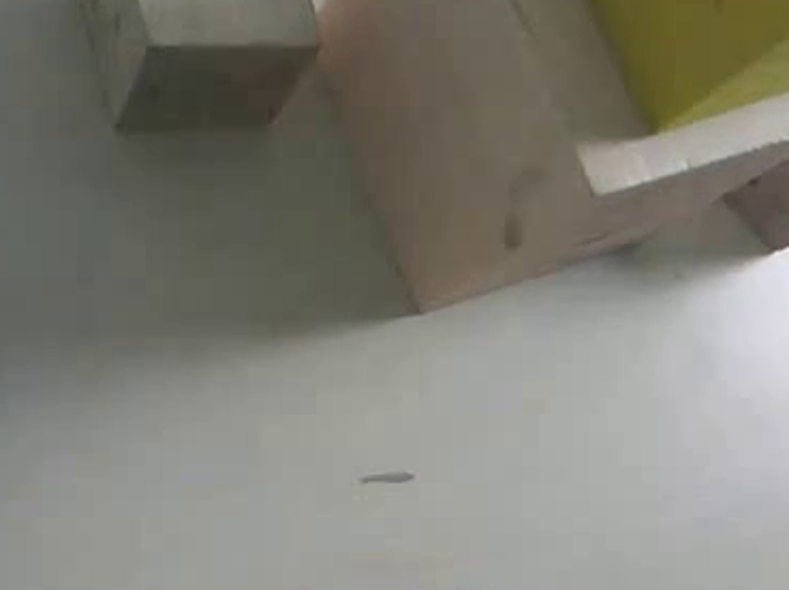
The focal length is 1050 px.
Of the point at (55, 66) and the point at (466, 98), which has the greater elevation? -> point at (466, 98)
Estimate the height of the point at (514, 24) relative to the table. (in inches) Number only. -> 3.0
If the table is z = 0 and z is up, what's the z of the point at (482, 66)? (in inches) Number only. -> 2.5
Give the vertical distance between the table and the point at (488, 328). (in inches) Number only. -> 0.0
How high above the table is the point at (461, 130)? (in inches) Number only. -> 1.9
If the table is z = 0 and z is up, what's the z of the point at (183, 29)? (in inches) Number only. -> 1.5
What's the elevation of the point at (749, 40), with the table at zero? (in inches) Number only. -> 4.5
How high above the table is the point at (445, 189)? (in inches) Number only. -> 1.3
